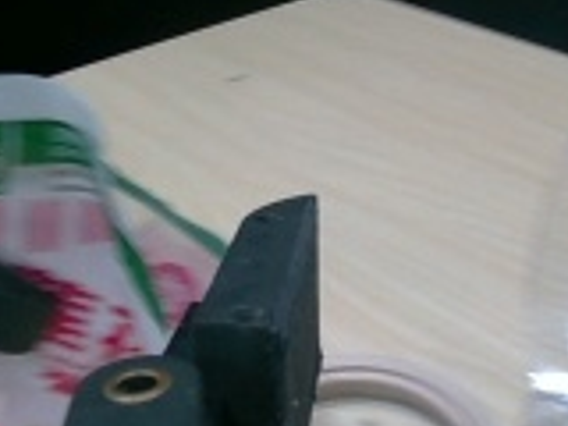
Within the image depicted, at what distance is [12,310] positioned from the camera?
0.703 feet

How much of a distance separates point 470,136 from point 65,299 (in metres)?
0.346

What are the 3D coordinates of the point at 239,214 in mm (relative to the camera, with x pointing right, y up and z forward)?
(-24, -1, 446)

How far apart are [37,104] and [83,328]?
0.207 feet

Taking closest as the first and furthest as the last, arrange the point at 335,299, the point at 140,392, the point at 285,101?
the point at 140,392 → the point at 335,299 → the point at 285,101

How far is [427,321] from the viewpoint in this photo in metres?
0.359

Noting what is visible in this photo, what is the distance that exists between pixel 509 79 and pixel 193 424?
553 mm

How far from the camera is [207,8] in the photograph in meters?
1.350

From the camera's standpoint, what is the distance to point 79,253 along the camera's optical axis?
0.717 feet

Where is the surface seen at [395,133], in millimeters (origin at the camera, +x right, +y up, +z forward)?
(76, 54, 514)

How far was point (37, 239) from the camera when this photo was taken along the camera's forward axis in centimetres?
21.6

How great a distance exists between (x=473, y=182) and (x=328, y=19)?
29.8 cm

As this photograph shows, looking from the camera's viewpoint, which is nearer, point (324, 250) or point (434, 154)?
point (324, 250)

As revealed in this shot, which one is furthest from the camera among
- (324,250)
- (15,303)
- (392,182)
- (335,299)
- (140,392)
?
(392,182)

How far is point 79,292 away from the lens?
221 mm

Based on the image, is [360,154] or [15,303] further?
[360,154]

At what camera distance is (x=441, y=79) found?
58.1cm

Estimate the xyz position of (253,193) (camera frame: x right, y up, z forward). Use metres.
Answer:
(-0.016, 0.012, 0.464)

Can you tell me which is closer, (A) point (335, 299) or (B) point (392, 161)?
(A) point (335, 299)

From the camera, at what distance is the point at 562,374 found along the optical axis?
180 millimetres

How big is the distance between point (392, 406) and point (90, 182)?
0.104 m

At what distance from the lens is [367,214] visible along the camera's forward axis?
0.437m

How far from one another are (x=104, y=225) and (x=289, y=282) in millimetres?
143
